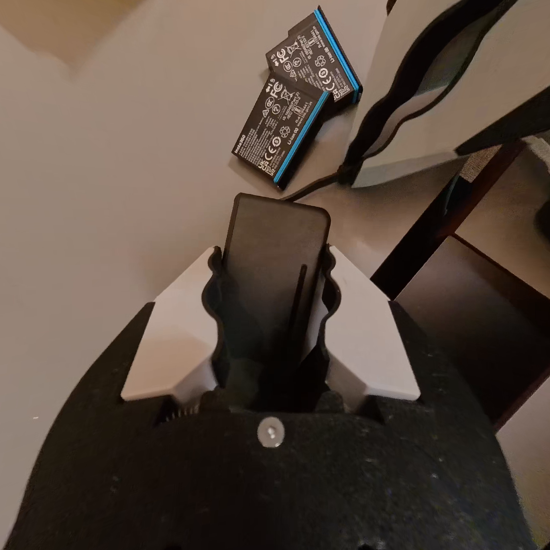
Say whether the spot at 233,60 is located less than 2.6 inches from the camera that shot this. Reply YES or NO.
NO

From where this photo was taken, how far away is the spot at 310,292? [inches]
5.2

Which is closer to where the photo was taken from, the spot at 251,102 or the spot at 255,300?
spot at 255,300

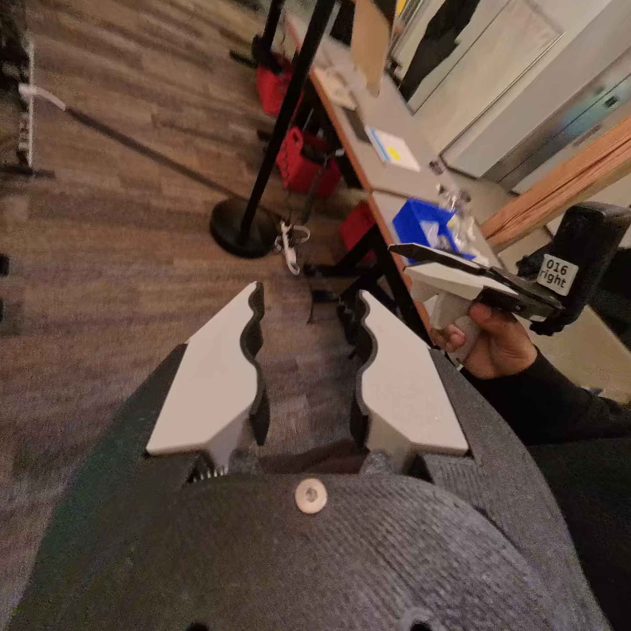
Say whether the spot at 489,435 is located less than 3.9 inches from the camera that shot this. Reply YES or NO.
YES

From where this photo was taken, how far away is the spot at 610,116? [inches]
157.4

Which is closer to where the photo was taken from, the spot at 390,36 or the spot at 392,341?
spot at 392,341

